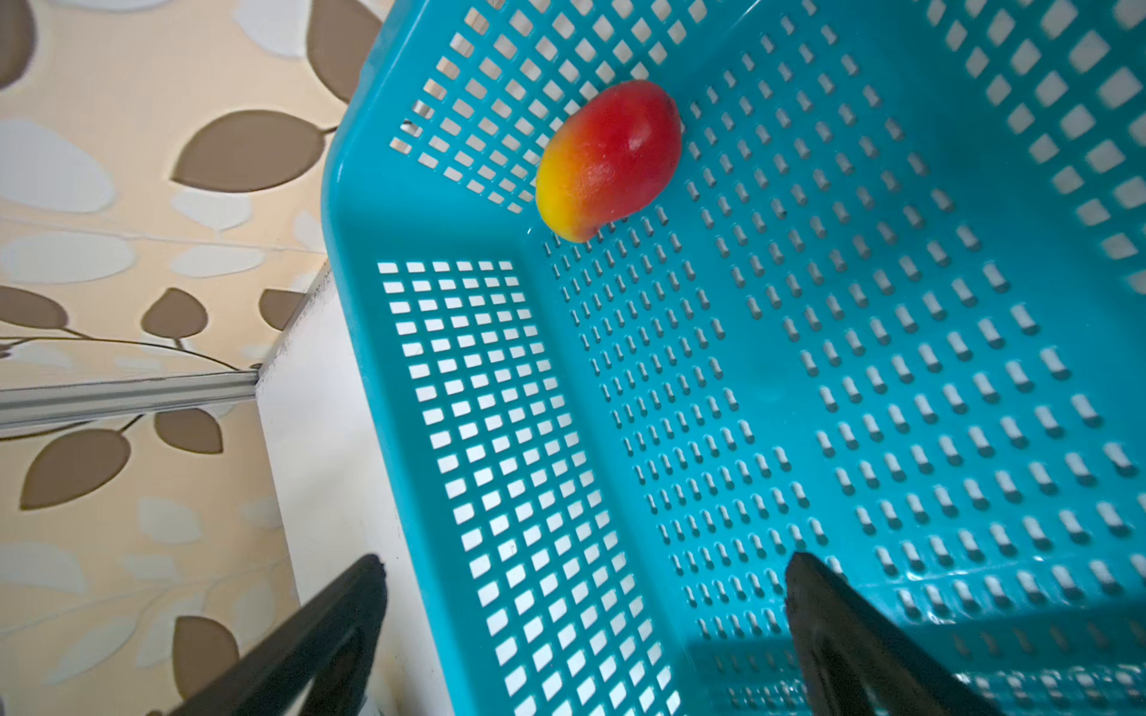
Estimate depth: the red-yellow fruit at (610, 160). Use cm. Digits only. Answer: 17.1
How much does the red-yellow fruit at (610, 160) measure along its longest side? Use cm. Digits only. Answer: 7.4
